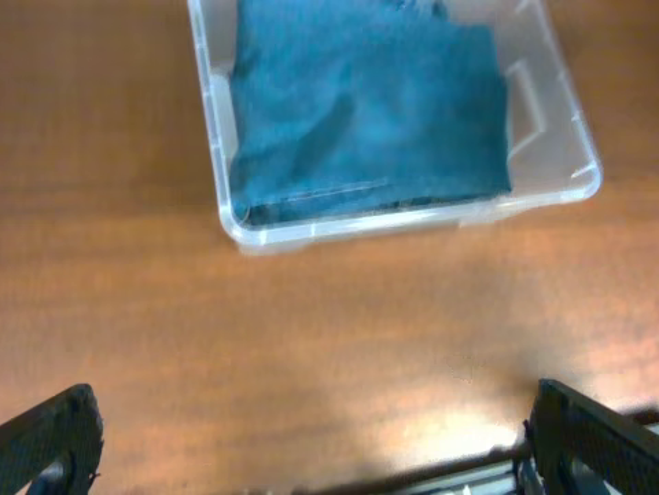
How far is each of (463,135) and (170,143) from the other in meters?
0.320

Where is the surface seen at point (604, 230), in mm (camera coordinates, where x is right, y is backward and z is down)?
(380, -619, -24)

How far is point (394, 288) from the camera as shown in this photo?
0.525 metres

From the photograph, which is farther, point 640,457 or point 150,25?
point 150,25

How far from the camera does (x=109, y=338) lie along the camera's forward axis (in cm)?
43.9

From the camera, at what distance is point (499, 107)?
460 millimetres

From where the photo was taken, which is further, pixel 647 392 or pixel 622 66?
pixel 622 66

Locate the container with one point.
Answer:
[401,223]

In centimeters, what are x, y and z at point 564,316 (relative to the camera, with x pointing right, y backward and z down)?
(29.9, -57.0, 8.8)

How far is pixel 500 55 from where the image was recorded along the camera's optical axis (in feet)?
1.835

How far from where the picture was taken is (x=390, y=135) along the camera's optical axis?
0.430m

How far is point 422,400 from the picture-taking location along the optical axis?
19.66 inches

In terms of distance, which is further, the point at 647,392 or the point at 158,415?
the point at 647,392

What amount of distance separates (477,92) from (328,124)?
0.157 meters

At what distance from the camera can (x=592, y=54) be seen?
0.700 m

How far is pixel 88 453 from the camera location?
0.091 meters

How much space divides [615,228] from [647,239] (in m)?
0.053

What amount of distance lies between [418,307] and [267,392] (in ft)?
0.649
